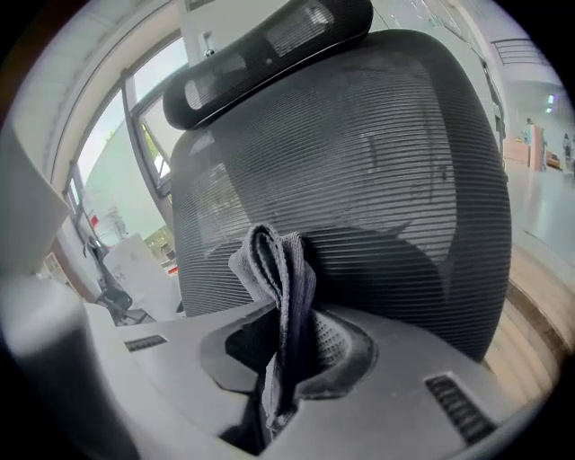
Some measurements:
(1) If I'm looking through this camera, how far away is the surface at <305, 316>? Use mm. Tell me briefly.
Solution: 87 mm.
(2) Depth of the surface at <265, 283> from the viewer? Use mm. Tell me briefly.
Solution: Maybe 97 mm.
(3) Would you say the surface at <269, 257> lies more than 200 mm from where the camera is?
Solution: no
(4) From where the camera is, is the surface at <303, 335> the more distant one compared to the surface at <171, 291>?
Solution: no
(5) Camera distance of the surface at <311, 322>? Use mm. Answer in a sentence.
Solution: I'd estimate 87 mm.
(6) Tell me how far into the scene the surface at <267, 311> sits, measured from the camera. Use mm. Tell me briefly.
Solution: Looks like 83 mm.
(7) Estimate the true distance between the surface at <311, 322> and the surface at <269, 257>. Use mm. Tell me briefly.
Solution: ~57 mm
